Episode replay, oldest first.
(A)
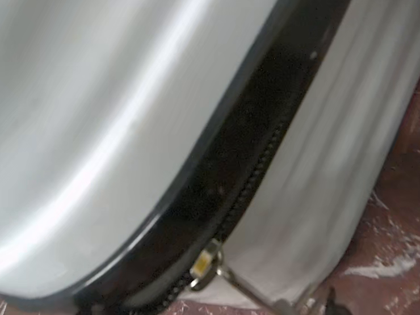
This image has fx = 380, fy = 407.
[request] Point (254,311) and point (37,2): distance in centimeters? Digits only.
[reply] 19.5
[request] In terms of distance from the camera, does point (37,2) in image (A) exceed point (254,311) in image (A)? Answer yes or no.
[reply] No
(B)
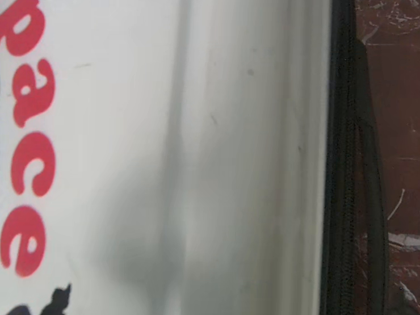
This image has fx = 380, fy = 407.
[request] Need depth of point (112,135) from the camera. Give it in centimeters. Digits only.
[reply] 11.3
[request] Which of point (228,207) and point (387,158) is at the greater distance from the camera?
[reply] point (387,158)
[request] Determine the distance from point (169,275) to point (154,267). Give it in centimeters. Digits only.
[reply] 0.5
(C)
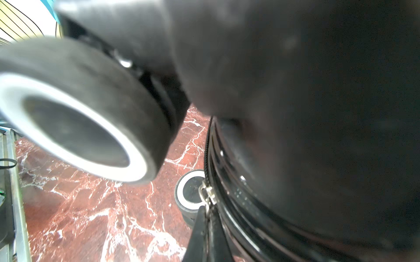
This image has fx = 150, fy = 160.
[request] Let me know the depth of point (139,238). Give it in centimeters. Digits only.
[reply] 19.4
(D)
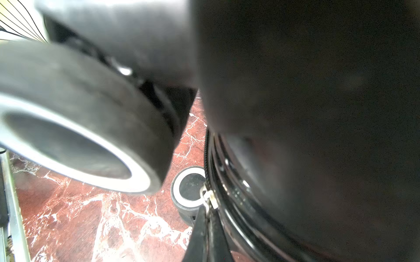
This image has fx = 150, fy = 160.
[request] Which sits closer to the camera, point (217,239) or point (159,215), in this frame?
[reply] point (217,239)
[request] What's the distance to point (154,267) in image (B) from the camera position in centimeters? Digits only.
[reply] 10.7
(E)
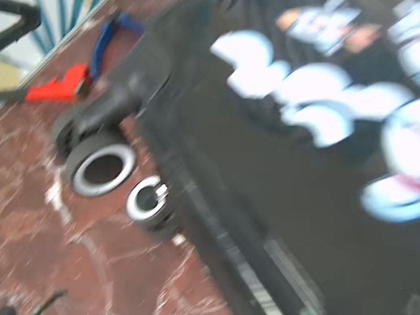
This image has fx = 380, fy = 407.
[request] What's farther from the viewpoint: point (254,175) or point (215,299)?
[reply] point (215,299)
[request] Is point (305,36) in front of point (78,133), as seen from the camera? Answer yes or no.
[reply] Yes
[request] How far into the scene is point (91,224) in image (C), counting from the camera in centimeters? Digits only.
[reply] 21.8
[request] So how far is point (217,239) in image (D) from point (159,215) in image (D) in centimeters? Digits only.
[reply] 16.8
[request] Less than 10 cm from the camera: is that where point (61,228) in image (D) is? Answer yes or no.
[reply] No
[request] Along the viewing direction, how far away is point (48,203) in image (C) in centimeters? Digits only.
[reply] 25.4
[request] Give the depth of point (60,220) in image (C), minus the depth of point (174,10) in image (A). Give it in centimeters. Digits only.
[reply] 16.0
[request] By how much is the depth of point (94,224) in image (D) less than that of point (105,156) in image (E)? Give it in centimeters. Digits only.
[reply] 9.3
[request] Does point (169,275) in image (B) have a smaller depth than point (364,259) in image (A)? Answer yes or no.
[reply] Yes
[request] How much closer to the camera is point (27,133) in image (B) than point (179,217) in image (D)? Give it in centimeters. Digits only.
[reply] 7.1
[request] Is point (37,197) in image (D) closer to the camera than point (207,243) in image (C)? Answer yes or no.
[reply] No
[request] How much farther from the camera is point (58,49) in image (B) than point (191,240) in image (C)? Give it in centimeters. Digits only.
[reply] 5.6
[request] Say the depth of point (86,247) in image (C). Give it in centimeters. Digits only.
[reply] 19.9
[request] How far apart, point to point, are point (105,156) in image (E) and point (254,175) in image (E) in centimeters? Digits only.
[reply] 14.2
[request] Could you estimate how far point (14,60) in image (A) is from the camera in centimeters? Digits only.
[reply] 6.4
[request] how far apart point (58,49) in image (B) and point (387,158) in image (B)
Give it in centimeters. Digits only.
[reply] 26.8
